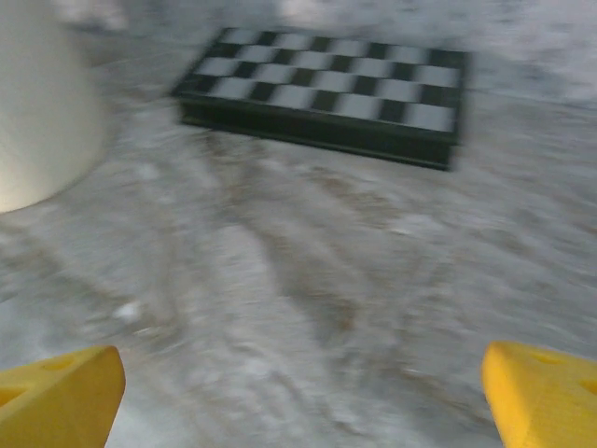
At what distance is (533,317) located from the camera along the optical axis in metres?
0.308

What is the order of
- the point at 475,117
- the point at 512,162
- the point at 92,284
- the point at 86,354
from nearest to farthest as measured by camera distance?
the point at 86,354 < the point at 92,284 < the point at 512,162 < the point at 475,117

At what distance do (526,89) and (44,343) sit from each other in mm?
629

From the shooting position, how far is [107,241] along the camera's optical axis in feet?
1.248

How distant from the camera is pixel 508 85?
1.612 ft

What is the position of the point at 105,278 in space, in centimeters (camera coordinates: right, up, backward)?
(-19.0, -5.3, -35.5)

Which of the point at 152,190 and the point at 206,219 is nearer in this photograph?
the point at 206,219

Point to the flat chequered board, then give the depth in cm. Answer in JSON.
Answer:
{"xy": [326, 93], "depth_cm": 43.7}

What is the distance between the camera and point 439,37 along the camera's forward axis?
479mm

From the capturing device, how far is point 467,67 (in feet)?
1.480

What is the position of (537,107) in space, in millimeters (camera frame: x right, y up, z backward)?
(306, 150, -464)

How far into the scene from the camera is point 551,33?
0.431 metres

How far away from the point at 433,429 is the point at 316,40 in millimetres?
482

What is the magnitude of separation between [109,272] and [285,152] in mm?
233

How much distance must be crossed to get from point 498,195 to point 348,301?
0.203m

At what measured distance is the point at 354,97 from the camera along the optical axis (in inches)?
16.90

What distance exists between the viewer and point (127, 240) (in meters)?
0.380

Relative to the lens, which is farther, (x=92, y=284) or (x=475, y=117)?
(x=475, y=117)
